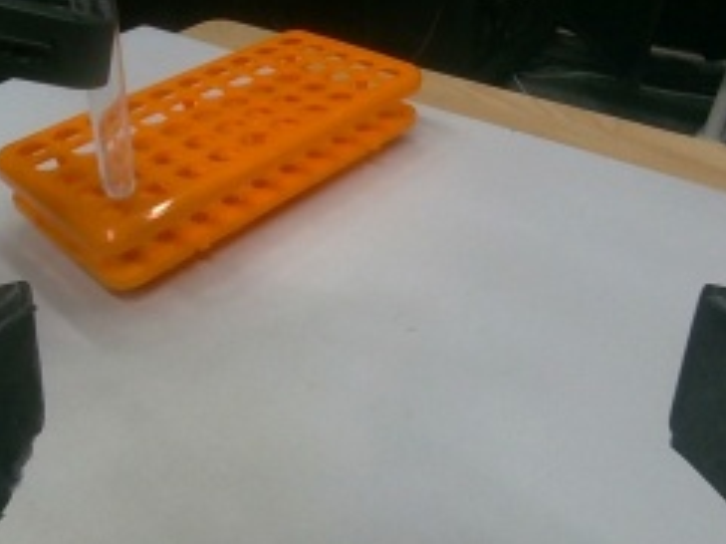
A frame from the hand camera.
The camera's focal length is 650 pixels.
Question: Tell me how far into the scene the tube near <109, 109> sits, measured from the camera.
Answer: 256 mm.

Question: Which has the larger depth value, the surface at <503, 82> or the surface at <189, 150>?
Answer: I think the surface at <503, 82>.

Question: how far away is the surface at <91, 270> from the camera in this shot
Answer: Its depth is about 313 mm.

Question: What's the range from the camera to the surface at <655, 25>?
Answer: About 1562 mm.

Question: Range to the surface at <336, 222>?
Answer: Estimated at 374 mm.

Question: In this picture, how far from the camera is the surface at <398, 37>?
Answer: I'd estimate 1593 mm.

